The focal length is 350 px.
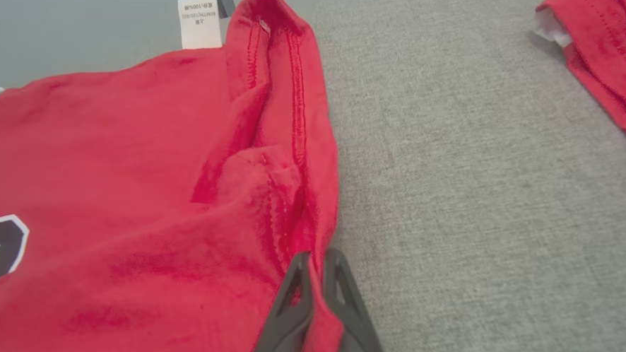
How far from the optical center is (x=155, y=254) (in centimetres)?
11.2

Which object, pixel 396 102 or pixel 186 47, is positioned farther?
pixel 186 47

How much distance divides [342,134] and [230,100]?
57 millimetres

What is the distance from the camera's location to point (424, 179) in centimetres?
13.3

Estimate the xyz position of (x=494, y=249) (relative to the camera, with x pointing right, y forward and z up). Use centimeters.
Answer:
(5.8, 10.9, -2.3)

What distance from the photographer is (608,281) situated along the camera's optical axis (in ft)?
0.32

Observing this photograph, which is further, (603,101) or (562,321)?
(603,101)

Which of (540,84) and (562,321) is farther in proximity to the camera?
(540,84)

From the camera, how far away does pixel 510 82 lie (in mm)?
163

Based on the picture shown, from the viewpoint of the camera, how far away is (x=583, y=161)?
0.13m

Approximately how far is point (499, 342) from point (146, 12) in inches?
26.11

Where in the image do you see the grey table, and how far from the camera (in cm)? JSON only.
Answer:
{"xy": [495, 242], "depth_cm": 11.1}

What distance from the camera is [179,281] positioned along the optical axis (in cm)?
10.9

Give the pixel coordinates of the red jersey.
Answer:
[107, 227]

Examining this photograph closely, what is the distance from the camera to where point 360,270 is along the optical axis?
111 millimetres

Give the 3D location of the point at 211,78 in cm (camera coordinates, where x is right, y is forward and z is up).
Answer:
(-5.7, 20.4, 5.3)

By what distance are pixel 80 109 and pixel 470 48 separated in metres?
0.22

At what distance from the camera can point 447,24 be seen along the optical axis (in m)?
0.21

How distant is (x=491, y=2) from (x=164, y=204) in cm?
21.7
